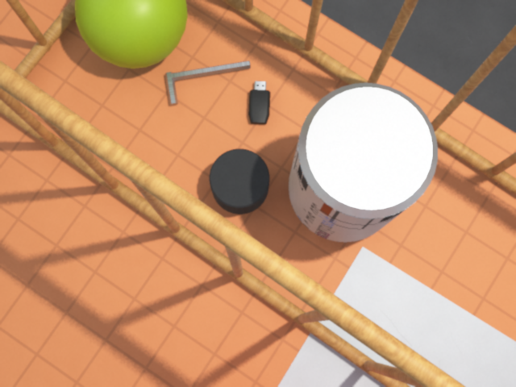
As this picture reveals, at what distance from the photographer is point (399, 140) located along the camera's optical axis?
0.37 metres

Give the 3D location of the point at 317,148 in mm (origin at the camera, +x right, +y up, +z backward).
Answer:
(31, 23, -368)

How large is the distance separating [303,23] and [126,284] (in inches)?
8.61

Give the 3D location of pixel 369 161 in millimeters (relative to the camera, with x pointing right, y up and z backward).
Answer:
(58, 17, -367)

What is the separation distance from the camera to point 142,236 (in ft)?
1.54

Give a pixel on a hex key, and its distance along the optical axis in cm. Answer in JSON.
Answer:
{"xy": [199, 72], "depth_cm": 48.5}

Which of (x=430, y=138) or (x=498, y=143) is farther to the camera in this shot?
(x=498, y=143)

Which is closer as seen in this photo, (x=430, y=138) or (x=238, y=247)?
(x=238, y=247)

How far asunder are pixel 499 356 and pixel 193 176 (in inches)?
9.20

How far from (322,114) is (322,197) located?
0.04 metres

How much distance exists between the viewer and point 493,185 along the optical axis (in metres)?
0.48

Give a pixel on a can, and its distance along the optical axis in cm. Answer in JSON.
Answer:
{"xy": [360, 161], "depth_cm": 36.7}

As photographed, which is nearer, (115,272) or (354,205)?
(354,205)

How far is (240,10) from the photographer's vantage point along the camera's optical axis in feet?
1.61

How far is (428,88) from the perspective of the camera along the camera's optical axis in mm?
491

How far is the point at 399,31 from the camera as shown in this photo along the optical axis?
0.38 meters

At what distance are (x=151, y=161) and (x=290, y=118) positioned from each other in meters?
0.10

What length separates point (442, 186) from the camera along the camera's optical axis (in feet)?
1.57

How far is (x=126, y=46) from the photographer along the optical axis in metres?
0.44
